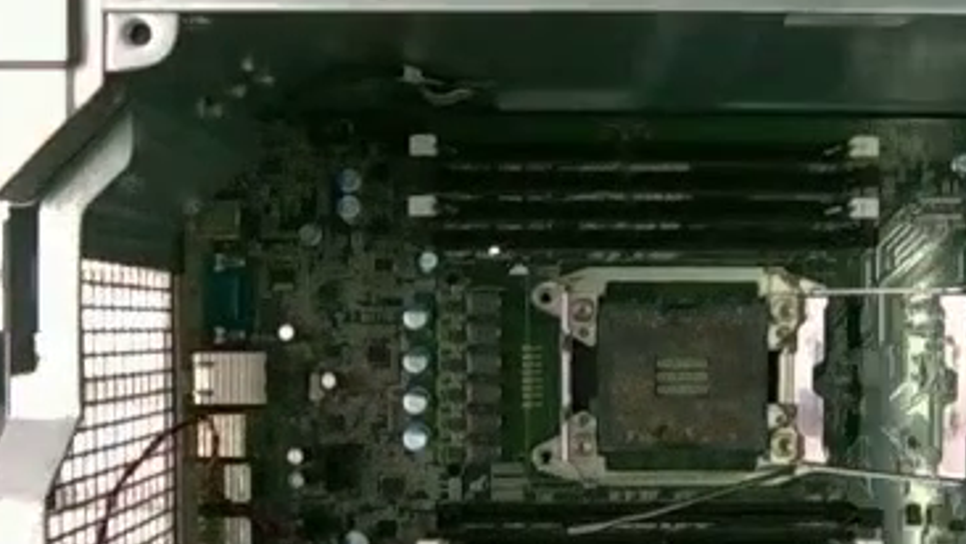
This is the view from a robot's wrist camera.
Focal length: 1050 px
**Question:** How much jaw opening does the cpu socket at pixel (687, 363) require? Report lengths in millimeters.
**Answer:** 86 millimeters.

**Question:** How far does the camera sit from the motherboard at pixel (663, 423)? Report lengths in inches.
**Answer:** 14.4 inches.

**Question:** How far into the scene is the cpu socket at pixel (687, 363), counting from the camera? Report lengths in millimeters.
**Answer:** 365 millimeters.

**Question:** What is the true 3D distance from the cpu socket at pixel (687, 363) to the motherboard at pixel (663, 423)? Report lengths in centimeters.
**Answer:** 2.3 centimeters.

